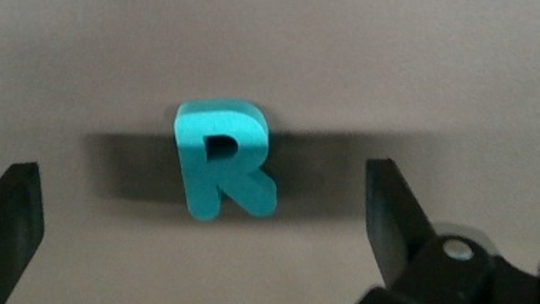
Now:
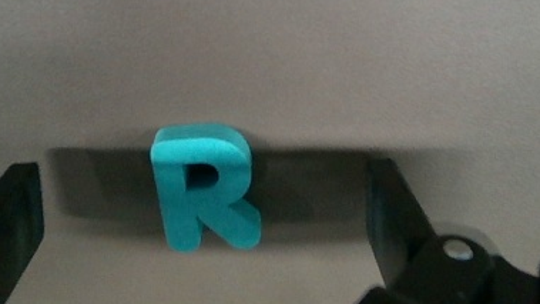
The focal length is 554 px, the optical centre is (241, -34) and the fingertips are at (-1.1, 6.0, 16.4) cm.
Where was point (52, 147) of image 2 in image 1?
[66, 131]
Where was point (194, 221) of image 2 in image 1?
[214, 190]
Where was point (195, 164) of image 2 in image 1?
[216, 135]
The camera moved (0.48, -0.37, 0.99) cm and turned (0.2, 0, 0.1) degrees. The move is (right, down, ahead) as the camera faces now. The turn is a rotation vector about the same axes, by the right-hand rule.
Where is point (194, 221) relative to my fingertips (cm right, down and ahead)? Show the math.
In image 1: (214, 190)
Lens distortion: small
With the camera's turn undone = (214, 190) rotated by (-0.2, 0, -0.1) degrees = (214, 192)
Shift in y = 192 − 221 = -29 px
Pixels from centre = 192 − (-34) = 226 px
Depth = (focal length × move down − pixels from centre × move ahead) ÷ shift = (554 × (-0.37) − 226 × 0.99) ÷ (-29) = (-204.98 − 223.74) ÷ (-29) = -428.72 ÷ (-29) = 14.8 cm
Right of the camera = (x − centre x) × depth ÷ focal length = (194 − 241) × 14.8 ÷ 554 = -1.3 cm
Down from the camera = (y − centre y) × depth ÷ focal length = (221 − (-34)) × 14.8 ÷ 554 = 6.8 cm
From the fingertips = (right, down, depth) − fingertips = (-1.3, 6.8, 14.8) − (-1.1, 6.0, 16.4) = (-0.2, 0.8, -1.6) cm
Between the fingers? yes
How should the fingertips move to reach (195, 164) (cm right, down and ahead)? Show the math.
In image 1: (216, 135)
Lens distortion: small
With the camera's turn undone = (216, 135) rotated by (-0.2, 0, -0.1) degrees = (216, 137)
Shift in y = 137 − 164 = -27 px
Pixels from centre = 137 − (-34) = 171 px
Depth = (focal length × move down − pixels from centre × move ahead) ÷ shift = (554 × (-0.37) − 171 × 0.99) ÷ (-27) = (-204.98 − 169.29) ÷ (-27) = -374.27 ÷ (-27) = 13.9 cm
Right of the camera = (x − centre x) × depth ÷ focal length = (195 − 241) × 13.9 ÷ 554 = -1.2 cm
Down from the camera = (y − centre y) × depth ÷ focal length = (164 − (-34)) × 13.9 ÷ 554 = 5.0 cm
From the fingertips = (right, down, depth) − fingertips = (-1.2, 5.0, 13.9) − (-1.1, 6.0, 16.4) = (-0.1, -1.0, -2.5) cm
Between the fingers? maybe
